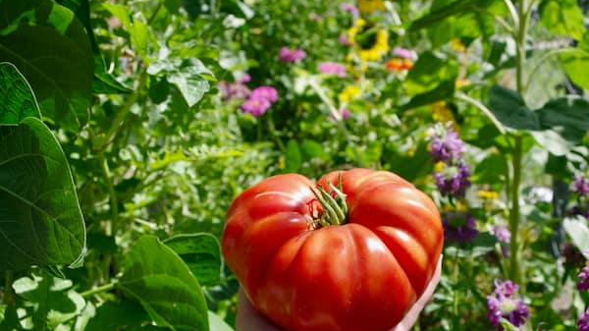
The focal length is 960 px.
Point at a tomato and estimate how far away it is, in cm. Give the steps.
Pixel: (334, 251)
Opposite edges: (222, 249), (440, 251)
Span in the image = √((440 − 222)² + (251 − 249)²) = 218 px
Real span ≈ 13.5 cm
Distance from the camera = focal length × real span / span in the image = 960 × 13.5 / 218 = 59.4 cm
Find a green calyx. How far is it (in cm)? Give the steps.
Pixel: (331, 205)
Opposite edges: (327, 183), (334, 224)
Span in the image = √((334 − 327)² + (224 − 183)²) = 42 px
Real span ≈ 2.7 cm
Distance from the camera = focal length × real span / span in the image = 960 × 2.7 / 42 = 61.7 cm
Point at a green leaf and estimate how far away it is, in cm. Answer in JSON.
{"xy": [170, 297], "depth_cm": 61.1}
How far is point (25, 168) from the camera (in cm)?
48.9
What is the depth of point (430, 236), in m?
0.604
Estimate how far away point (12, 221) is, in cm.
49.2
